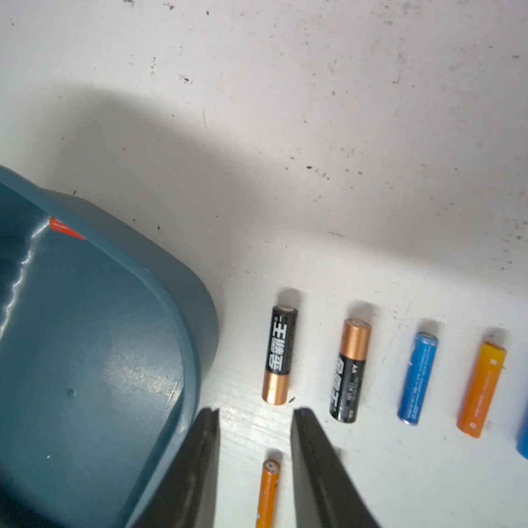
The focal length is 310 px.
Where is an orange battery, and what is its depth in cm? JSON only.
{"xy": [492, 355], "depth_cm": 14.8}
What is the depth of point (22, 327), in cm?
21.0
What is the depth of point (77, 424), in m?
0.20
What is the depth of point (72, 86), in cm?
19.4
